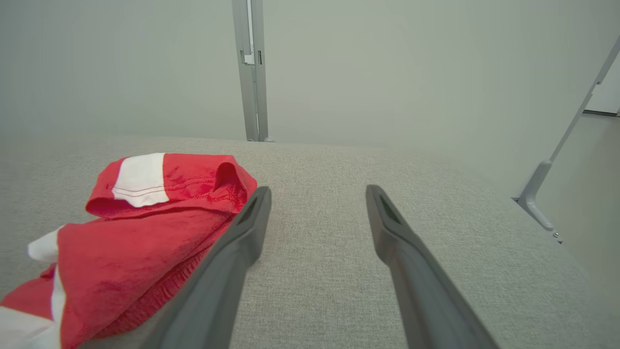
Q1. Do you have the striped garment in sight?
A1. Yes.

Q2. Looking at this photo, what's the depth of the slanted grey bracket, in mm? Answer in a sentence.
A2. The z-distance from the camera to the slanted grey bracket is 828mm.

